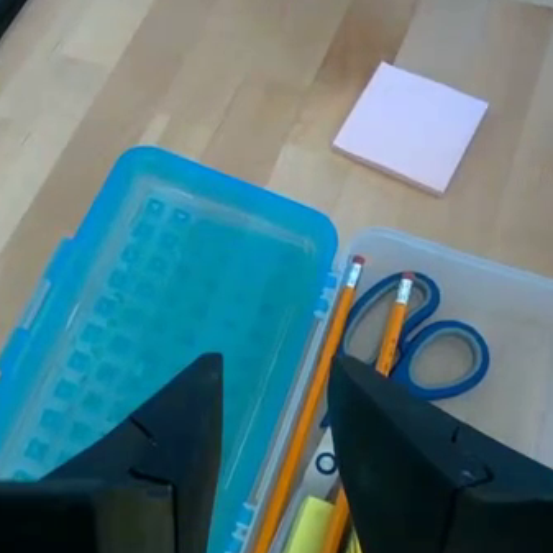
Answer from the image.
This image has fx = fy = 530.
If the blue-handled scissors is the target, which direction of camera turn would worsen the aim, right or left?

left

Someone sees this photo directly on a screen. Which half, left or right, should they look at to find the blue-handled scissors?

right

